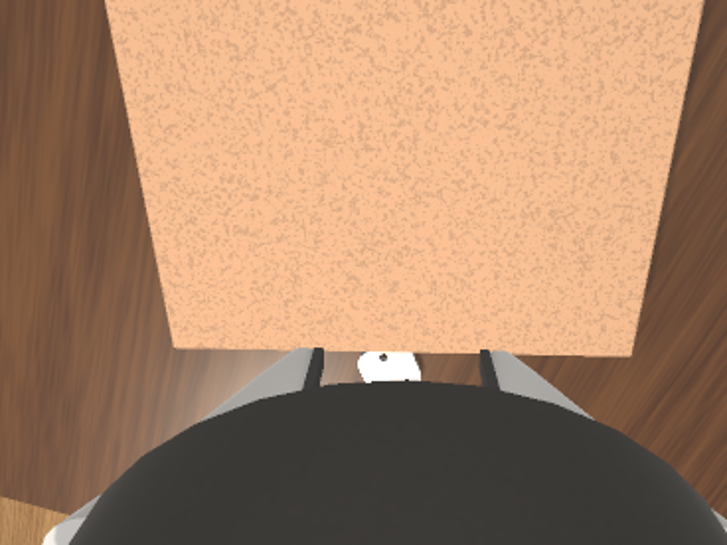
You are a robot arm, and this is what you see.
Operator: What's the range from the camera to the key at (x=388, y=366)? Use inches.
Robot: About 9.5 in from the camera.
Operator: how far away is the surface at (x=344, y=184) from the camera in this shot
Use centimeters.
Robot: About 19.1 cm from the camera.
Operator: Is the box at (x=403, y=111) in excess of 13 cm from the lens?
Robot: yes
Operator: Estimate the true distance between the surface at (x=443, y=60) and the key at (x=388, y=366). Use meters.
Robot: 0.130 m
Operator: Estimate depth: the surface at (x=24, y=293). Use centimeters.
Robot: Looks like 24.8 cm.
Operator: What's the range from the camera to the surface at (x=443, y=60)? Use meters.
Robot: The camera is 0.172 m from the surface at (x=443, y=60).
